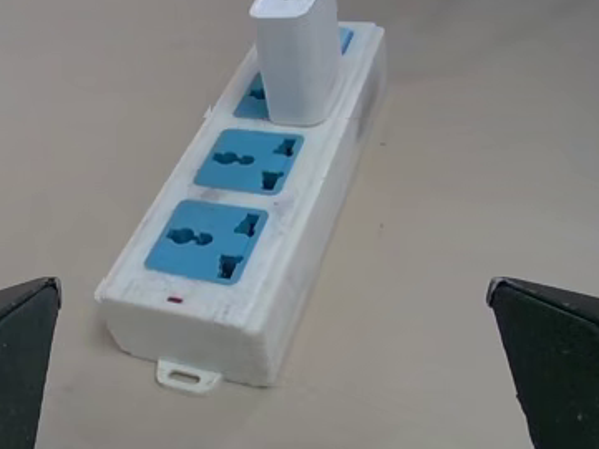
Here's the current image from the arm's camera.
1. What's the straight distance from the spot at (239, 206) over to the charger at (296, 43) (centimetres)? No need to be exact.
6 centimetres.
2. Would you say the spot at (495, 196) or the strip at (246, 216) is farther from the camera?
The spot at (495, 196).
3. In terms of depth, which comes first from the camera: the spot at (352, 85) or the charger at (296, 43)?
The charger at (296, 43).
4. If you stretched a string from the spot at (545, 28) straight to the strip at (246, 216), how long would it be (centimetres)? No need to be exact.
20 centimetres.
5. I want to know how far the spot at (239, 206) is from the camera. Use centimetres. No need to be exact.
22 centimetres.
